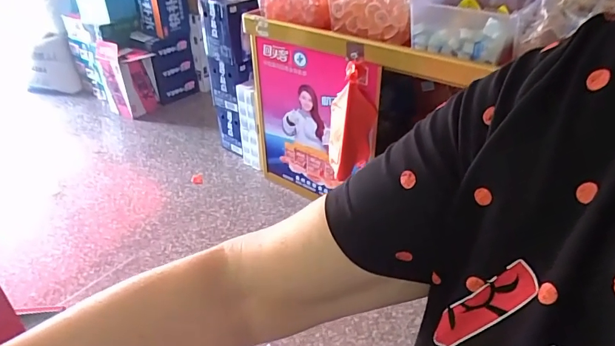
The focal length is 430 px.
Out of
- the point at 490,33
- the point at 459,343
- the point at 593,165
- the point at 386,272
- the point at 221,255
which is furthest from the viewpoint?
the point at 490,33

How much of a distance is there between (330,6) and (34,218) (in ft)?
5.171

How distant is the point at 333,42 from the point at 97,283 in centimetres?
119.8

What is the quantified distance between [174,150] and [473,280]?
234.1 centimetres

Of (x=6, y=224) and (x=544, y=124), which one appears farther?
(x=6, y=224)

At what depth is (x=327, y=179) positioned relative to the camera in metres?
1.813

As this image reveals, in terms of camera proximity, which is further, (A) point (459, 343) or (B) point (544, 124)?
(A) point (459, 343)

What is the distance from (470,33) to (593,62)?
3.922ft

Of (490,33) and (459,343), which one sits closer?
(459,343)

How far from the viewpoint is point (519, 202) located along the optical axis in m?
0.207

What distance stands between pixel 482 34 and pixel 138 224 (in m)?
1.488

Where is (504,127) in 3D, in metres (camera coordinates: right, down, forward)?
(0.094, -0.022, 0.206)

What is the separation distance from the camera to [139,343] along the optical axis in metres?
0.282

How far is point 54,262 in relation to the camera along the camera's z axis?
5.391 ft

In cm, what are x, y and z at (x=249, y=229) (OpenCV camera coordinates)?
(-24.3, 23.8, 179.7)

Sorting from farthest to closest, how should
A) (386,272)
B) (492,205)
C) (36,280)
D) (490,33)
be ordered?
(36,280), (490,33), (386,272), (492,205)

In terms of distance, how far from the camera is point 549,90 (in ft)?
0.653

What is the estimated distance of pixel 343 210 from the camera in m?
0.263

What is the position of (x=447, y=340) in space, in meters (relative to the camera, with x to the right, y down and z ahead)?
(0.081, 0.097, 0.249)

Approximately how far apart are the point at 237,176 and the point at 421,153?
77.10 inches

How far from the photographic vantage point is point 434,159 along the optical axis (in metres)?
0.233

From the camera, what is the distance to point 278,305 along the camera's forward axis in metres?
0.302

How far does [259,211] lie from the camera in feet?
6.178
